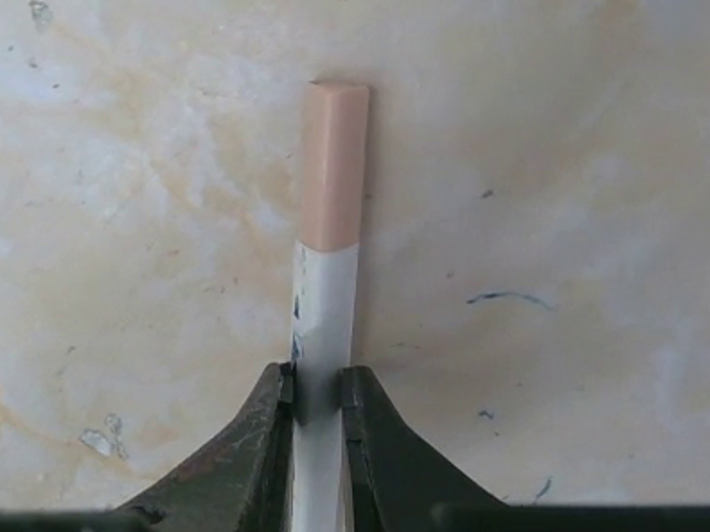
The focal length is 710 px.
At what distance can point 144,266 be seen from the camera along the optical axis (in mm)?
150

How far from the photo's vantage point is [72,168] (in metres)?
0.14

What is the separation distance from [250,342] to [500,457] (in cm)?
6.2

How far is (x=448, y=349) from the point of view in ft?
0.49

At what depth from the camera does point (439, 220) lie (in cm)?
14.1

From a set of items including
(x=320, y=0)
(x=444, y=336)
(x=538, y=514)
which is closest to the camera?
(x=538, y=514)

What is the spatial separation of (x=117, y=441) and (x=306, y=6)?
10.8 centimetres

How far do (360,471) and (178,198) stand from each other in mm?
77

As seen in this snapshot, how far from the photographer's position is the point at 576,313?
0.15m

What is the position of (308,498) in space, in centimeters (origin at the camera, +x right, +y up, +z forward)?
(-1.1, -5.4, 16.2)

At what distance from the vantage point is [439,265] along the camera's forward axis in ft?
0.47

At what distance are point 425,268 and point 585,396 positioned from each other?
0.149ft

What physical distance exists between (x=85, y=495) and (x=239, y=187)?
9.0cm

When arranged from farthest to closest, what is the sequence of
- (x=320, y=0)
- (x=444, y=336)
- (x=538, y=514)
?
1. (x=444, y=336)
2. (x=320, y=0)
3. (x=538, y=514)

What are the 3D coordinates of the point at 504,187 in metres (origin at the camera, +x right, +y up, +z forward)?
(0.029, 0.015, 0.138)

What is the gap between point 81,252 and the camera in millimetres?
150

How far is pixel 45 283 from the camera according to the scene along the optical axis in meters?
0.15

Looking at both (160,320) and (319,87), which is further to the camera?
(160,320)

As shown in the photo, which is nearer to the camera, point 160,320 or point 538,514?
point 538,514

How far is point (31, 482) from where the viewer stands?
17.3cm

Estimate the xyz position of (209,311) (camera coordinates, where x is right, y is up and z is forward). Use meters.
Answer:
(-0.032, -0.010, 0.152)
